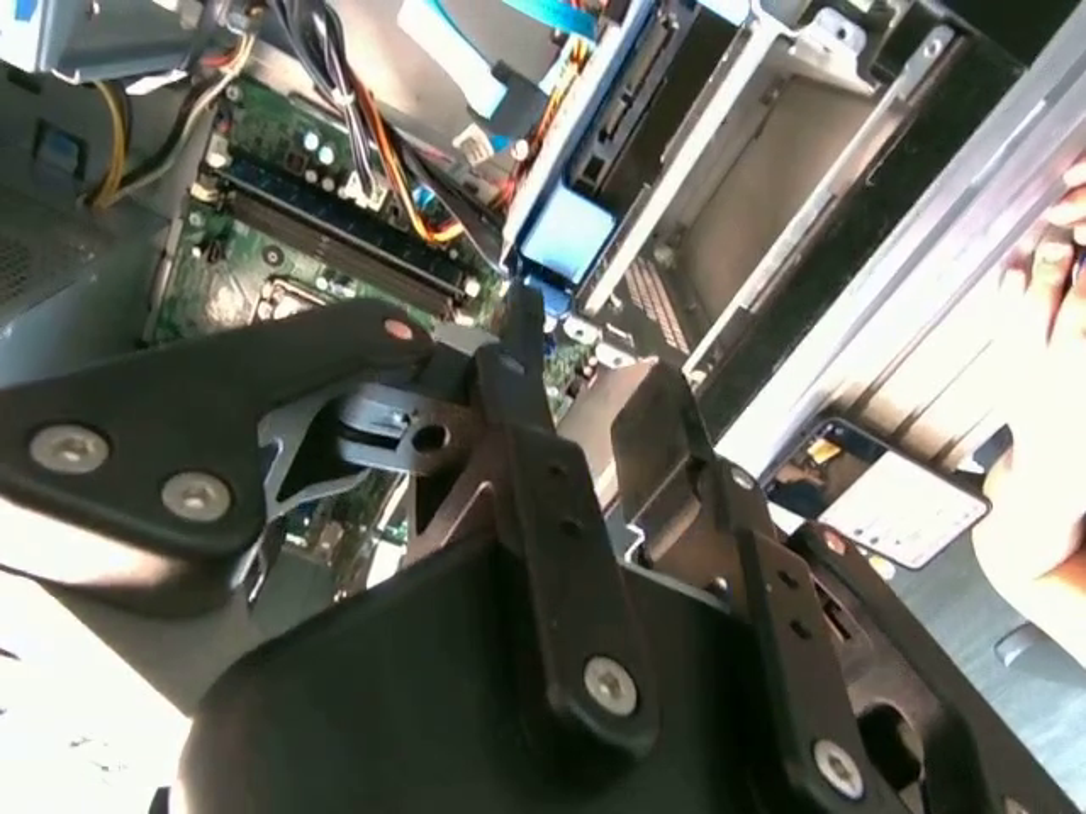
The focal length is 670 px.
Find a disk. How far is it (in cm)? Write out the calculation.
Location: (569, 229)
Opposite edges: (546, 268), (588, 201)
Span in the image = sqrt((588 - 546)**2 + (268 - 201)**2) = 79 px
Real span ~ 2.7 cm
Depth = focal length * real span / span in the image = 670 * 2.7 / 79 = 22.9 cm
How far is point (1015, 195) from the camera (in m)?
0.372
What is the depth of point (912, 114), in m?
0.193
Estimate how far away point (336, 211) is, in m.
0.348
